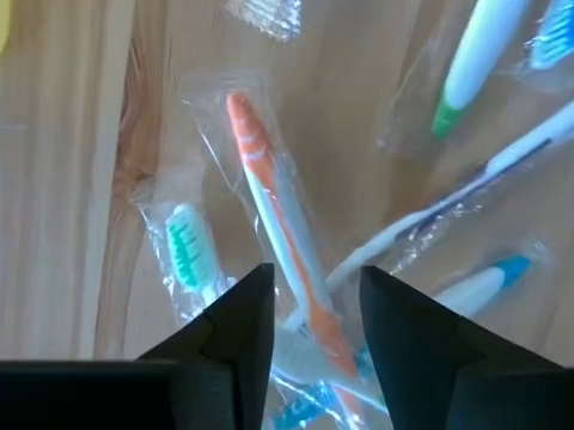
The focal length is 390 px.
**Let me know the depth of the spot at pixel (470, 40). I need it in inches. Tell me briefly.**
I'd estimate 5.2 inches.

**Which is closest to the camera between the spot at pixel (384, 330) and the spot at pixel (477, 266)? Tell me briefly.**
The spot at pixel (384, 330) is nearer.

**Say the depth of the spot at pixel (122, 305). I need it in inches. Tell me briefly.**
That's 6.1 inches.

